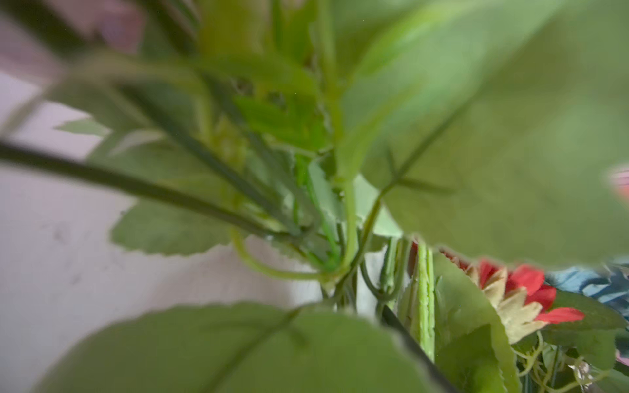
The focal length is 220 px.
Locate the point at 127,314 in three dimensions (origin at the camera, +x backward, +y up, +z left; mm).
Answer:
(-78, -40, 67)

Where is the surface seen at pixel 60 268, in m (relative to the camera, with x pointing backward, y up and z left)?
(-0.072, -0.023, 0.084)

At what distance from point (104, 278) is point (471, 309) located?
0.538 ft

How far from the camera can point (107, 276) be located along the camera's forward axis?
0.255 feet

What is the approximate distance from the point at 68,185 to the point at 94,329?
47 mm

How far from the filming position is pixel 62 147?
7.8cm

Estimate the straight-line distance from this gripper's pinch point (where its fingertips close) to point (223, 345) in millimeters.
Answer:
57

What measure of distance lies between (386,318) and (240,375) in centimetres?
6.0

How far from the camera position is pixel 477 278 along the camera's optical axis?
0.409 feet

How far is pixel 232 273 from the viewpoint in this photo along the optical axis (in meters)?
0.102

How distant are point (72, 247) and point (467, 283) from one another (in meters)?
0.173

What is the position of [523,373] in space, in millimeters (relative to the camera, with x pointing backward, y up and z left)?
(-174, -134, -164)

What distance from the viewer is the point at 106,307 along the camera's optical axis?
7.6 centimetres

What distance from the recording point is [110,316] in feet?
0.248

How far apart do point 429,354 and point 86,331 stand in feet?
0.446

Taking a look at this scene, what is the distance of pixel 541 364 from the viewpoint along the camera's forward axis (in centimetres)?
18.0

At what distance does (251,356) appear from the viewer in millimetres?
42

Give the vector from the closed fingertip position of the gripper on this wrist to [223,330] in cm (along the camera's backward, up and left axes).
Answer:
(4.8, 2.4, 1.9)

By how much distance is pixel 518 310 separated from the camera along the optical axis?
0.402ft
